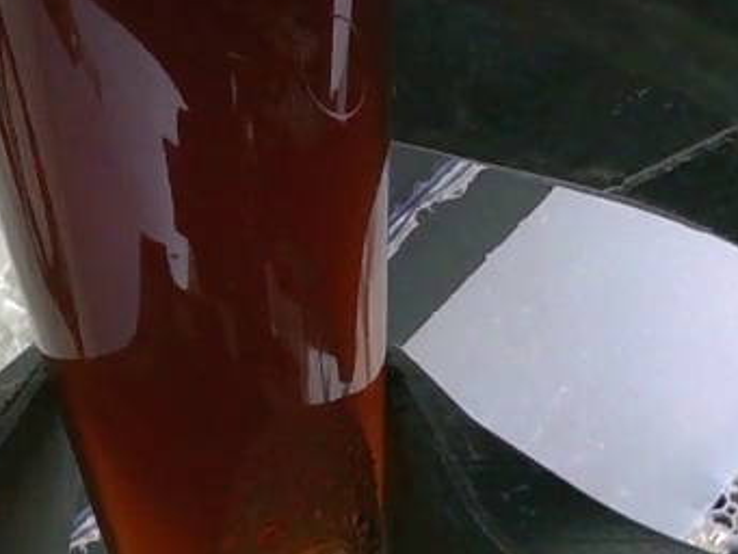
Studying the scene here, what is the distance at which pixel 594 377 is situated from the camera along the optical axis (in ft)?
1.67

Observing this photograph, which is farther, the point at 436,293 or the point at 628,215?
the point at 628,215

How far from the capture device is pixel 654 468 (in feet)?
1.99

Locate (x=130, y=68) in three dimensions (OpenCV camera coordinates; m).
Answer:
(-0.025, -0.022, 0.094)

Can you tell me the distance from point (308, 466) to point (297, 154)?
39 mm

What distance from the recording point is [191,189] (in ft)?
0.33

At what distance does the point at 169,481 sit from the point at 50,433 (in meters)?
0.02

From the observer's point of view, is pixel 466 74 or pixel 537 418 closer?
pixel 466 74

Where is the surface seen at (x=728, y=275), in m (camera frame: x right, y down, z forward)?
(0.206, -0.001, 0.564)

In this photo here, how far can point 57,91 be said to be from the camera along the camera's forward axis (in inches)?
3.77

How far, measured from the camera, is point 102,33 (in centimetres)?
9.3

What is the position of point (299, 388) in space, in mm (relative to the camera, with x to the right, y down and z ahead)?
(-8, 13, 112)

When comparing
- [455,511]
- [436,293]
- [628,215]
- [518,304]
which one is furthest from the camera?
[628,215]

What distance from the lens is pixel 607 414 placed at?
0.54 meters

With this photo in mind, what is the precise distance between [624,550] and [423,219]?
0.959ft

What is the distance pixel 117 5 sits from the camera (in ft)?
0.30

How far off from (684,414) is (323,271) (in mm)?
540

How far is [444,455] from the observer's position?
3.82 inches

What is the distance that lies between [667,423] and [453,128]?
1.604ft

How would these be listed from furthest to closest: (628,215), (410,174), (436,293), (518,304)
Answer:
(628,215) > (518,304) > (436,293) > (410,174)

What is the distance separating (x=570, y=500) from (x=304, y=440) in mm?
38

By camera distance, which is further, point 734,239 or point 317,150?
point 734,239

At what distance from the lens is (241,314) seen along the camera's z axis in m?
0.10
